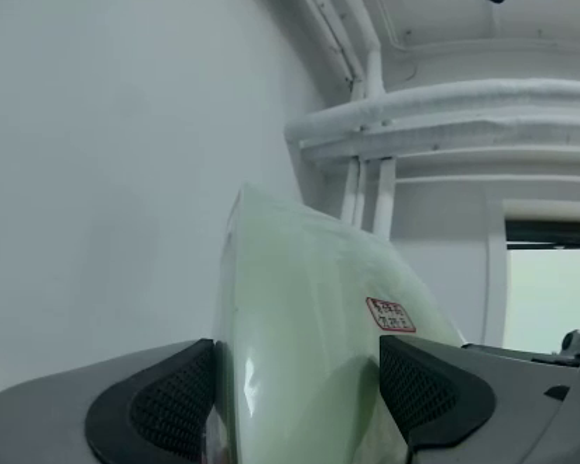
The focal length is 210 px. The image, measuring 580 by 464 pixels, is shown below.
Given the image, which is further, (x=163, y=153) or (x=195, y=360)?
(x=163, y=153)

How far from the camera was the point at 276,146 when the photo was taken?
3.508 feet

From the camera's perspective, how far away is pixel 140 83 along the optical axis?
0.520m

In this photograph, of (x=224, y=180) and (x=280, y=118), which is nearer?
(x=224, y=180)

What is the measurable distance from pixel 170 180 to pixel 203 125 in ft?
0.843

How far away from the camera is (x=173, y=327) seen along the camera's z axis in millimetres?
650

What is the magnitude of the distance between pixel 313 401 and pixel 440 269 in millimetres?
1142

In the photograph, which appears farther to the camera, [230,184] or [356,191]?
[356,191]

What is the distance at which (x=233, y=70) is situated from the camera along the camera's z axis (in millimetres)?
809

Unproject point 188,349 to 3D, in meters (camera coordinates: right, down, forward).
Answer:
(-0.039, 0.045, 0.070)

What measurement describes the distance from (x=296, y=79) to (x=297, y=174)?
629 mm

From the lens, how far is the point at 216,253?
80.5cm

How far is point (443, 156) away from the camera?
3.303ft

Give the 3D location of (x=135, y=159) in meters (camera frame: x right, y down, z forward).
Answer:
(-0.472, -0.225, 0.547)

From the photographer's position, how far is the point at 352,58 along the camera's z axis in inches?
45.72

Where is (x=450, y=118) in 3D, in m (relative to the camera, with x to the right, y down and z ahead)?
(0.742, -0.533, 0.778)

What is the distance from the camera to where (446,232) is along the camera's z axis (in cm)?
96.0

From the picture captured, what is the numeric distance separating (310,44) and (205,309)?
73.37 inches

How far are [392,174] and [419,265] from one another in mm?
501

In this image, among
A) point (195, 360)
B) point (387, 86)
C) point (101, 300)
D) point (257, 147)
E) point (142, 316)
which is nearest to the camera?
point (195, 360)

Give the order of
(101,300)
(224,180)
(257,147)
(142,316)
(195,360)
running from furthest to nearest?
1. (257,147)
2. (224,180)
3. (142,316)
4. (101,300)
5. (195,360)

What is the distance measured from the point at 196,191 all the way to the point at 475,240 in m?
1.287

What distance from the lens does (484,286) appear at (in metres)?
0.773
